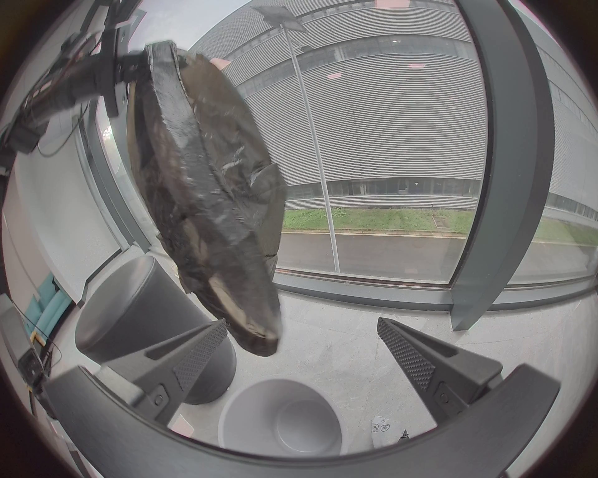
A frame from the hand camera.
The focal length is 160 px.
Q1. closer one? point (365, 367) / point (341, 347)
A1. point (365, 367)

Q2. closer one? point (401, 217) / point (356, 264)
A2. point (401, 217)

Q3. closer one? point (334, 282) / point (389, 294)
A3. point (389, 294)

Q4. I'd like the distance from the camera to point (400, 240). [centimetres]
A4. around 46.9 centimetres

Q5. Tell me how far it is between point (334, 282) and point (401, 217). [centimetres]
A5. around 35.2 centimetres

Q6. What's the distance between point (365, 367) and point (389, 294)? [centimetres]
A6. around 26.2 centimetres

